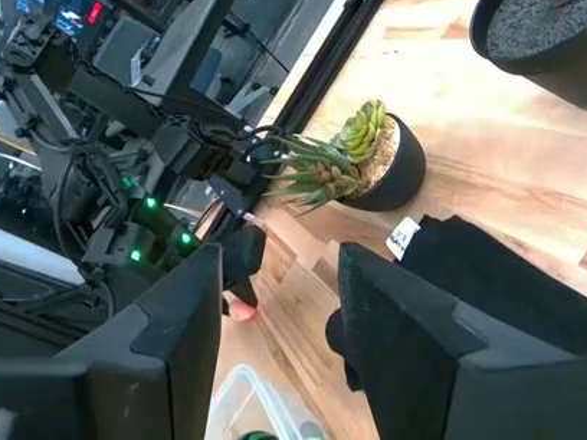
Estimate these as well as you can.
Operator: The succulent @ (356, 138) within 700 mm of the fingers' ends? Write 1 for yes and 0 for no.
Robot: 1
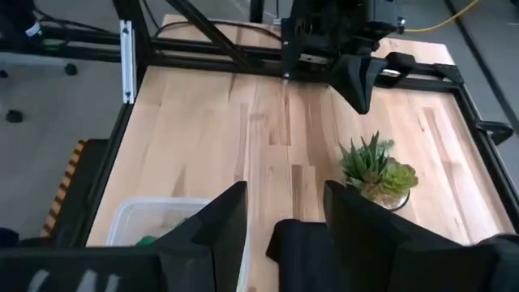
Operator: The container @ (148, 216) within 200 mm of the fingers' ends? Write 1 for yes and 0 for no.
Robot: 0
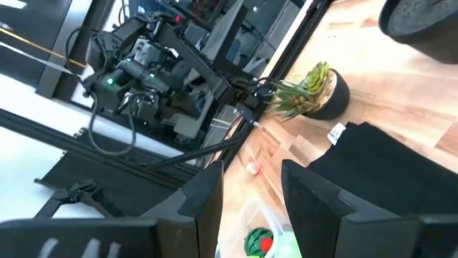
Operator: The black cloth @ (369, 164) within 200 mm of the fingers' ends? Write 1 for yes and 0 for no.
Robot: 0
